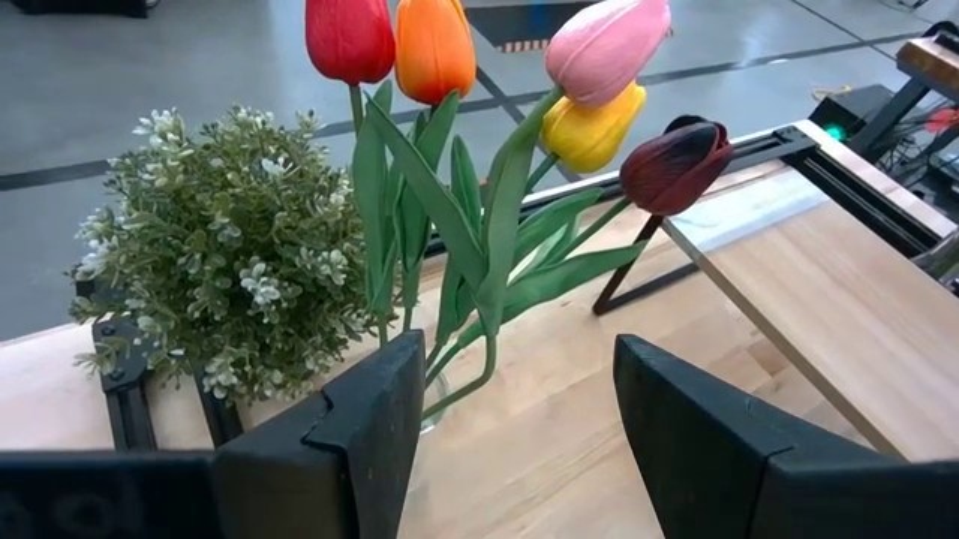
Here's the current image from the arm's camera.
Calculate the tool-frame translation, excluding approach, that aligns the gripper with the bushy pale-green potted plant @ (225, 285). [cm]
Left by 14.1 cm; down by 3.4 cm.
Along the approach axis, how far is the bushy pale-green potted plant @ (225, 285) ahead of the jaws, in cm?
13.1 cm.
